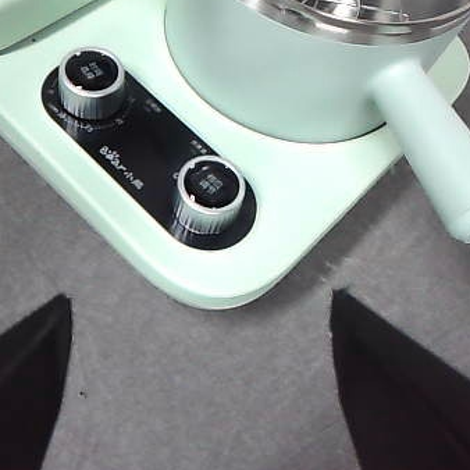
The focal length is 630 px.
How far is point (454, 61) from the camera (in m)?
0.39
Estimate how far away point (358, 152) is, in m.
0.34
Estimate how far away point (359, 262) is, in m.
0.37
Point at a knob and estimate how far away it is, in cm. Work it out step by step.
Position in the image: (92, 74)
Edges: (91, 49), (91, 120)
Size in the image = 120 - 49 = 71 px
True size: about 3.7 cm
Depth = focal length * true size / size in the image = 630 * 3.7 / 71 = 32.8 cm
